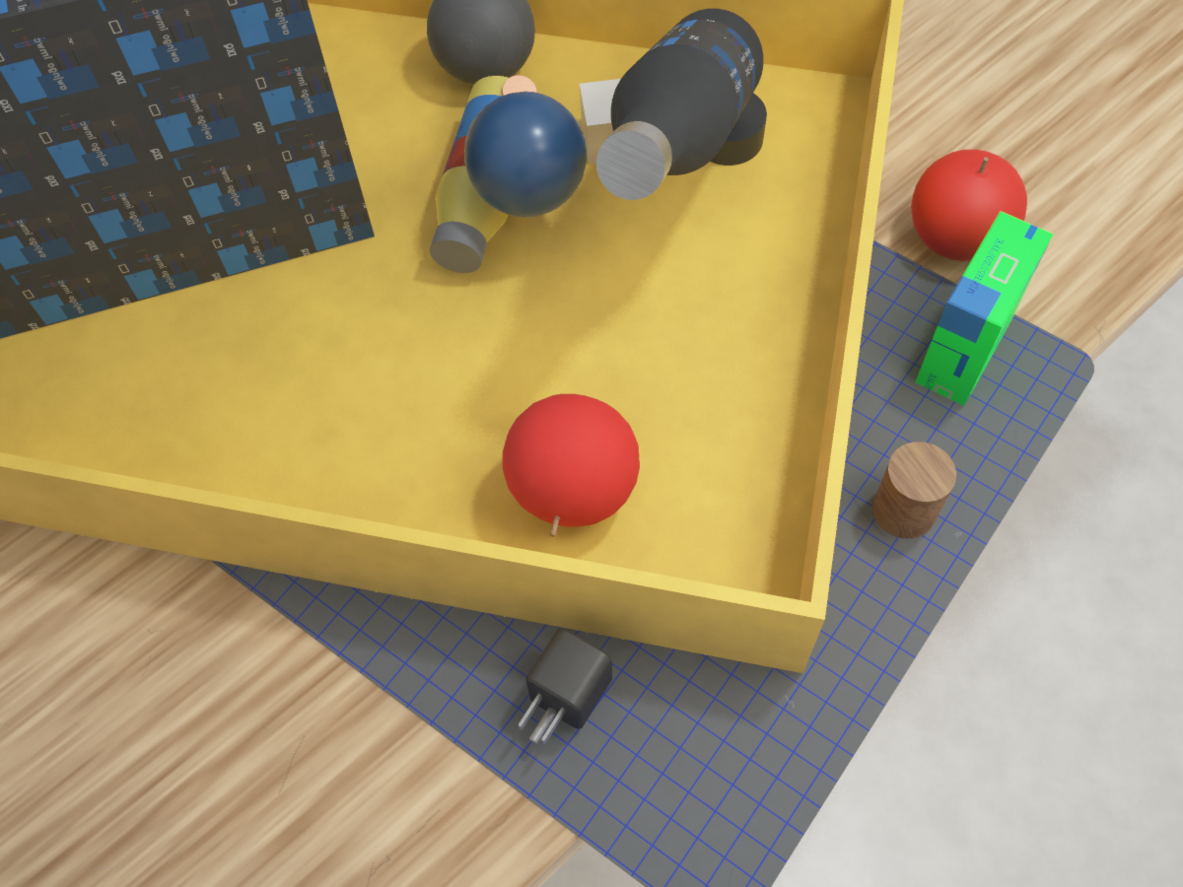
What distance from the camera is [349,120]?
77.6 centimetres

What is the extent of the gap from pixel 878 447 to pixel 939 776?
62.3cm

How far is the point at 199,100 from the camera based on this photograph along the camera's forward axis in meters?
0.60

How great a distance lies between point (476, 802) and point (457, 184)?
0.34 meters

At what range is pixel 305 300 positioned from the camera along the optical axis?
0.71 meters

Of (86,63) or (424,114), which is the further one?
(424,114)

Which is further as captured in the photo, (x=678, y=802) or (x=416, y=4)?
(x=416, y=4)

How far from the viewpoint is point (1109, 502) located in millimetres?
1301

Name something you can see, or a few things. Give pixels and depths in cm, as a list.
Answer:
- charger (566,683): 56.5 cm

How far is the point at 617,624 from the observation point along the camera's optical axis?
1.960 ft

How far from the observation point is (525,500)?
0.60 metres

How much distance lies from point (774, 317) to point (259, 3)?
1.033 feet

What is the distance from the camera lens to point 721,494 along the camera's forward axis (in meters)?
0.65

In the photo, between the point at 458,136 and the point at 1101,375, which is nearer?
the point at 458,136

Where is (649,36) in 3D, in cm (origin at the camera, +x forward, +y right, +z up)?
(79.1, 3.7, 25.9)

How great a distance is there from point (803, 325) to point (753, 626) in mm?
205

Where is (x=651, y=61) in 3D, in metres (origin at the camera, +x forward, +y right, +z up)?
(0.595, 0.029, 0.183)

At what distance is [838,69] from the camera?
2.565ft
